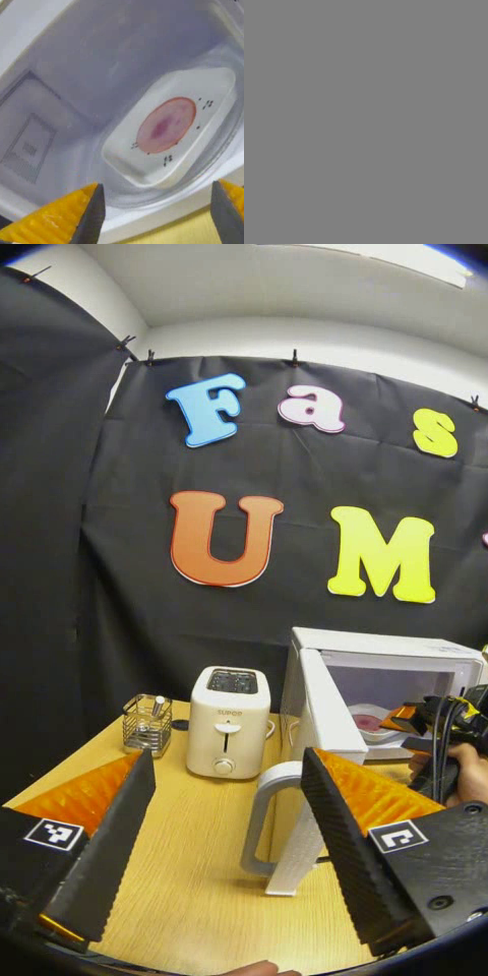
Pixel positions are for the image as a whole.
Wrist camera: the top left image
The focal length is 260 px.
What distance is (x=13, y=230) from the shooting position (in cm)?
9.8

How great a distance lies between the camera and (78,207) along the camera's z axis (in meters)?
0.126

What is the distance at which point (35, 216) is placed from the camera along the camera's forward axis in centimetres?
11.3

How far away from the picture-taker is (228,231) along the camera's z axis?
10.7cm

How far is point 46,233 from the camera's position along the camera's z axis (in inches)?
3.93

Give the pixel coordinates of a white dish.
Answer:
(171,125)

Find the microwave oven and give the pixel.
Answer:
(192, 33)

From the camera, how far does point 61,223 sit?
10.9cm

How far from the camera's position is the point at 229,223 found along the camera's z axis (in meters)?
0.109

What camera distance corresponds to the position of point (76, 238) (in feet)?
0.320
